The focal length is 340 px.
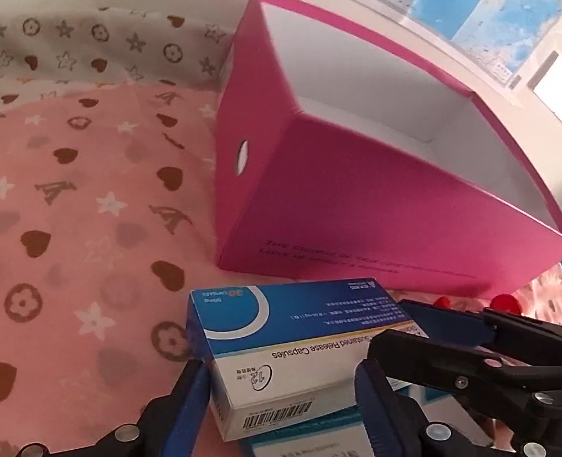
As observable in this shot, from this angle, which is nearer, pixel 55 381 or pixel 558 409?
pixel 558 409

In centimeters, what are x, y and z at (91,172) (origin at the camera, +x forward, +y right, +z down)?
(19.8, -12.3, -4.0)

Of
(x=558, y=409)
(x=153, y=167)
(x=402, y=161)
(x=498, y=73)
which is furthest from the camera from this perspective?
(x=498, y=73)

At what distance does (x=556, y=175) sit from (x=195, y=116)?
70.6cm

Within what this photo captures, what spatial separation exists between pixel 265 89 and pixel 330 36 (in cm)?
20.7

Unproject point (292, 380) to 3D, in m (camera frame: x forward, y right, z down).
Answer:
(0.114, 0.004, 0.054)

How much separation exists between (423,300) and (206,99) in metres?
0.260

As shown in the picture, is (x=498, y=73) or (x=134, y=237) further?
(x=498, y=73)

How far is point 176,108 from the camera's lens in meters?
0.277

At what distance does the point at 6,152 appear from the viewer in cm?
17.9

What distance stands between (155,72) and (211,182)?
166 mm

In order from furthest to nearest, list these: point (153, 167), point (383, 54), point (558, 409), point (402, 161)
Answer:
point (383, 54) → point (153, 167) → point (402, 161) → point (558, 409)

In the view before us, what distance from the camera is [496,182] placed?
1.062ft

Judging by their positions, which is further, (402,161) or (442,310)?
(442,310)

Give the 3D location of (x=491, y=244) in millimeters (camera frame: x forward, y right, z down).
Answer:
(199, 141, 6)

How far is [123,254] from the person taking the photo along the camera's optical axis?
0.171 m

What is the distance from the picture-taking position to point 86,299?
14.5cm

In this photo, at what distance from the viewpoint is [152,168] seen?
0.220m

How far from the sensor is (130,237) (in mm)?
179

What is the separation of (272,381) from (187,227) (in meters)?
0.116

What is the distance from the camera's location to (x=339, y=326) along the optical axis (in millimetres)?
147

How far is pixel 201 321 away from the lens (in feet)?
0.429

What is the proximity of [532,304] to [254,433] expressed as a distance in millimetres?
353
